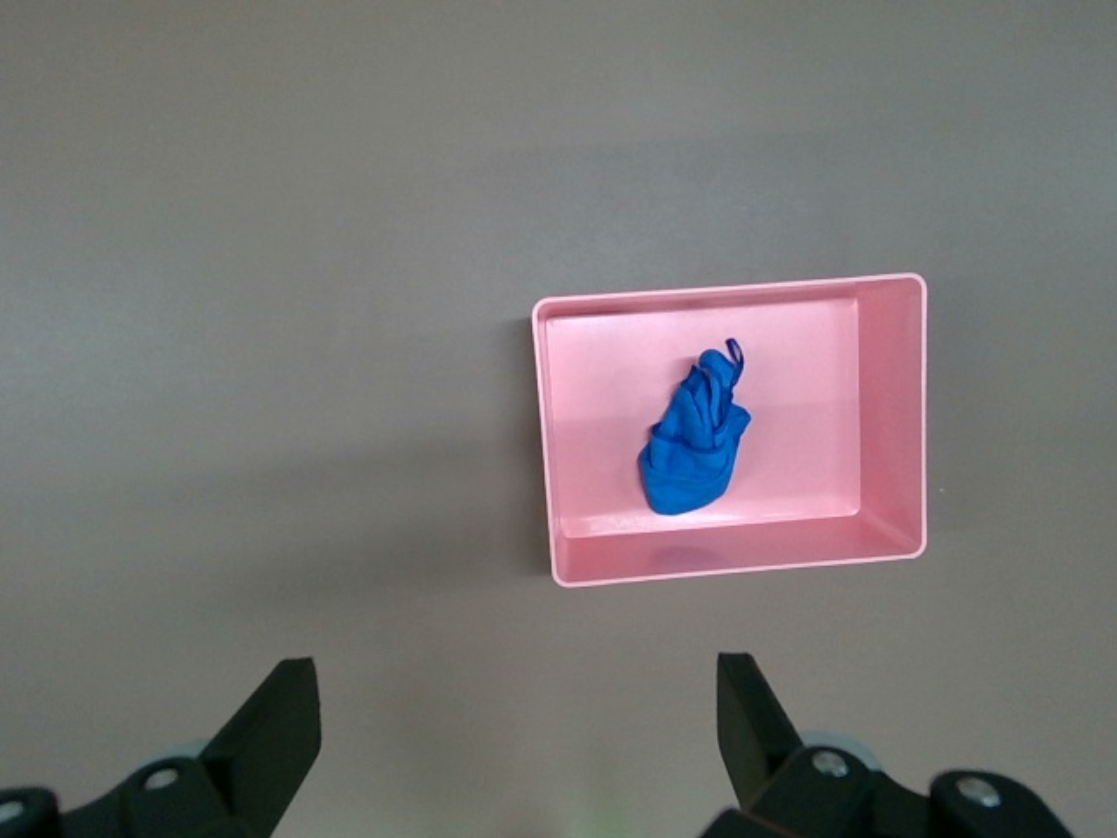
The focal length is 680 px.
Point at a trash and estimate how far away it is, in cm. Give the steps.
Pixel: (693, 447)
Endpoints: (663, 415), (741, 441)
Span in the image = √((741 − 663)² + (441 − 415)²) = 82 px
Actual span ≈ 7.6 cm
Depth = focal length × actual span ÷ span in the image = 680 × 7.6 ÷ 82 = 63.0 cm
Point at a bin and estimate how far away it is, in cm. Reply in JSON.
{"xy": [890, 419], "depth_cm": 59.8}
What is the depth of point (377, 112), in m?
0.604
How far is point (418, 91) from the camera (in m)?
0.602
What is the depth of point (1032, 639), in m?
0.687
